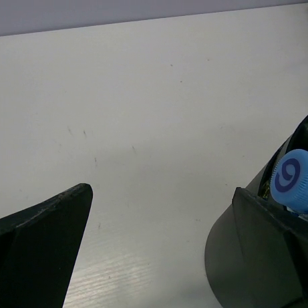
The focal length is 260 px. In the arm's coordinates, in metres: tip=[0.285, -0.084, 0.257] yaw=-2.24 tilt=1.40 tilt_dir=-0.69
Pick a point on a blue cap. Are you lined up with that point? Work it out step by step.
Blue cap: pixel (302, 180)
Spot straight below the gripper: (147, 261)
Error right in the image ≈ 0.066 m
Error up in the image ≈ -0.004 m
Image right, in the arm's axes = (cos(yaw), sin(yaw)) = (cos(-2.24), sin(-2.24)) = (-0.620, -0.784)
Image up, in the arm's axes = (-sin(yaw), cos(yaw)) = (0.784, -0.620)
Move = error right × image right + error up × image up = 0.066 × (-0.620, -0.784) + (-0.004) × (0.784, -0.620) = (-0.044, -0.049) m
New position = tip + move = (0.285, -0.084) + (-0.044, -0.049) = (0.241, -0.133) m
Distance to move = √((-0.044)² + (-0.049)²) = 0.066 m
Lined up (within 0.02 m)? 0.066 ≥ 0.02, so no
